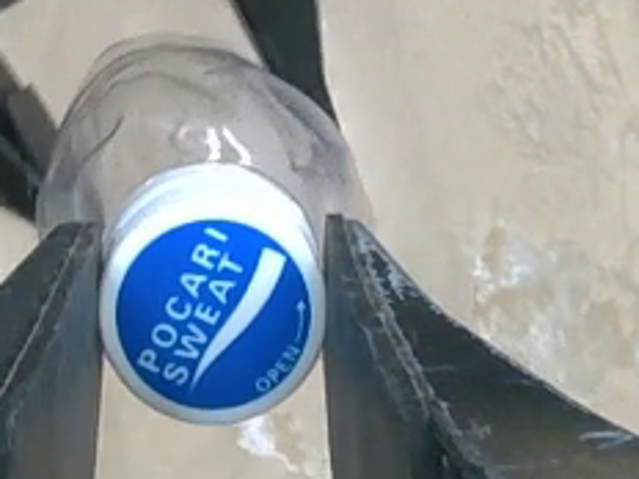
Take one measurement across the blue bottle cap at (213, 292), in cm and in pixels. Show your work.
Physical size ≈ 3.2 cm
Edge pixels: (213, 166), (213, 422)
Size in the image = 422 − 166 = 256 px
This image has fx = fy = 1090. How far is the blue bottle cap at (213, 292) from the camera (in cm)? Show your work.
Distance from the camera = focal length × physical size / size in the image = 1090 × 3.2 / 256 = 13.6 cm
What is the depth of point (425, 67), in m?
0.510
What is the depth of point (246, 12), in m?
0.218
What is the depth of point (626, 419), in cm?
44.9
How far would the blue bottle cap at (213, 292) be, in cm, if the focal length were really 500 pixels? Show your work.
Distance from the camera = focal length × physical size / size in the image = 500 × 3.2 / 256 = 6.2 cm
